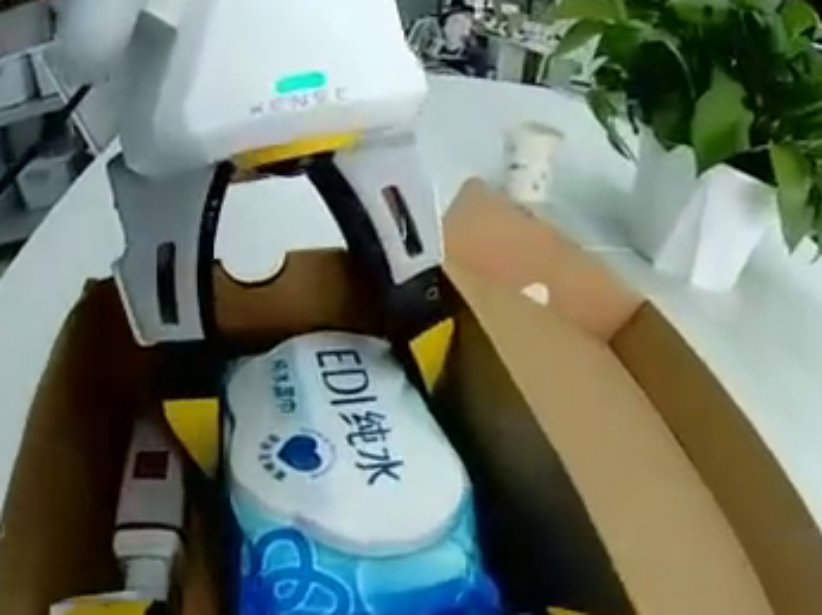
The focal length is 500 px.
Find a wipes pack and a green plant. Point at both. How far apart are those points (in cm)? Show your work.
Wipes pack: at (345, 478), depth ≈ 15.2 cm
Green plant: at (716, 62), depth ≈ 25.2 cm
Gap in the image plane ≈ 39.8 cm
Depth gap = 25.2 − 15.2 = 10.0 cm
Total distance = √(gap in the image plane² + depth gap²) = √(39.8² + 10.0²) = 41.0 cm
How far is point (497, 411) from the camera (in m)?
0.163
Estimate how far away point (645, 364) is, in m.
0.258
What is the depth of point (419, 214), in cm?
16.5
